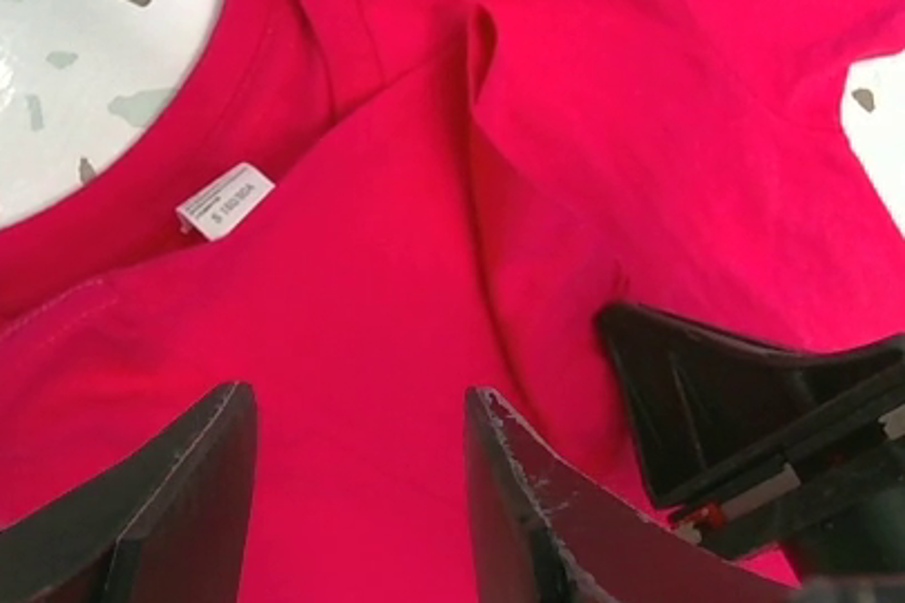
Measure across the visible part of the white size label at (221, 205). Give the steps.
Physical size ≈ 2.4 cm
Endpoints: (194, 226), (262, 175)
Apparent size = √((262 − 194)² + (226 − 175)²) = 85 px
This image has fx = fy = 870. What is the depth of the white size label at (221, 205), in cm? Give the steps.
Distance = focal length × physical size ÷ apparent size = 870 × 2.4 ÷ 85 = 24.6 cm
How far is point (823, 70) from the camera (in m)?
0.42
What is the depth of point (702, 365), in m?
0.30
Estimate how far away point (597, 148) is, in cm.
35.5
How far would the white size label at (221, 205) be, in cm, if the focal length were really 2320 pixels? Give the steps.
Distance = focal length × physical size ÷ apparent size = 2320 × 2.4 ÷ 85 = 65.5 cm
